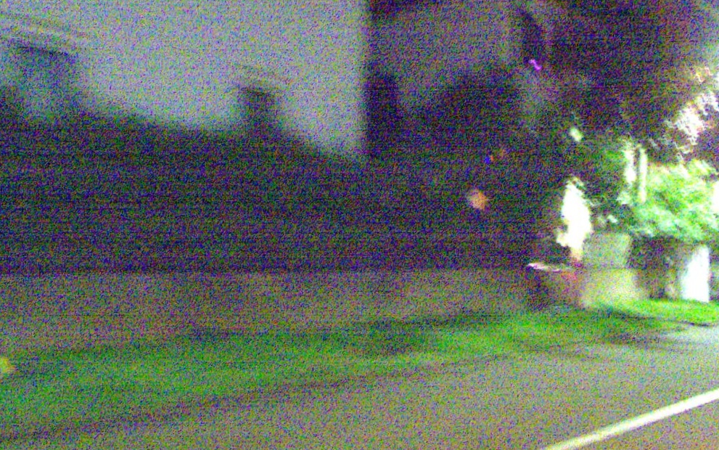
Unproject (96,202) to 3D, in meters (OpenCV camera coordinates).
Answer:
(-2.99, -0.25, 7.87)

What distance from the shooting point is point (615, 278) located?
18.2 metres

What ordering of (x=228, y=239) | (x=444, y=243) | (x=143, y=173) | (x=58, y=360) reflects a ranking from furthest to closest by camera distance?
(x=444, y=243) → (x=228, y=239) → (x=143, y=173) → (x=58, y=360)

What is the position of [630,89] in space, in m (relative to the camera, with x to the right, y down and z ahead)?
(6.22, -3.04, 18.27)

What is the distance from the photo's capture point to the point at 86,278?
7774 mm

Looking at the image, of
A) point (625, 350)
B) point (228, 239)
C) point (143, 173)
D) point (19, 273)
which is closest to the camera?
point (19, 273)

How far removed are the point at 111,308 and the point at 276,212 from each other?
2.86 metres

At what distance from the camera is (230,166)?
8.90 metres

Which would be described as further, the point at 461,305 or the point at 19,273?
the point at 461,305

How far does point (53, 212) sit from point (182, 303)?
200 centimetres

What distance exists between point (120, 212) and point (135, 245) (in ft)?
2.48

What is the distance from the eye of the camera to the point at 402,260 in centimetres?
1275

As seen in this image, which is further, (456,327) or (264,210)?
(456,327)

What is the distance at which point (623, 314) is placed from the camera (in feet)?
48.0

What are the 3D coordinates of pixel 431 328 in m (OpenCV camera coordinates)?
(1.01, 1.46, 10.84)

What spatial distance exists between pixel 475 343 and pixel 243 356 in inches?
138

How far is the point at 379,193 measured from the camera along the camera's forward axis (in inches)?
433

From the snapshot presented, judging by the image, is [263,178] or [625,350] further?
[625,350]

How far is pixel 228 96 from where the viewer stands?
38.6 feet

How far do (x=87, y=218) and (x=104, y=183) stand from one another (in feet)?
1.55

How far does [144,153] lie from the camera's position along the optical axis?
318 inches

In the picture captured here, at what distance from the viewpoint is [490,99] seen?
1557 centimetres

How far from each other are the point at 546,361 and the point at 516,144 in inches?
303
